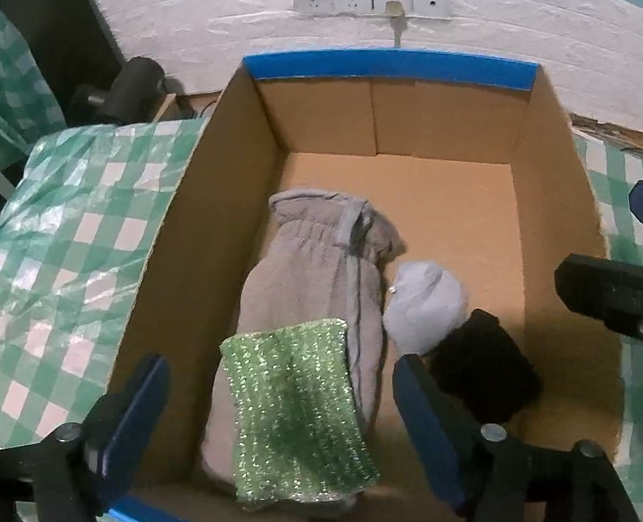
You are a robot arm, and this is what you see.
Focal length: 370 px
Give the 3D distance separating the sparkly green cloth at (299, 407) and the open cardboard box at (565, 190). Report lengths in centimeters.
20.1
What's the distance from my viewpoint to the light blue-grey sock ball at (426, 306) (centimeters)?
21.7
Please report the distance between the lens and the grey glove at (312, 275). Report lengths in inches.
8.8
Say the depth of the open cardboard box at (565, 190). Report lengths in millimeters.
183
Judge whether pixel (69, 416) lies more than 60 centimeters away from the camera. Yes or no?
No
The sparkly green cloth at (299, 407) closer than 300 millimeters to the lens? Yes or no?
Yes
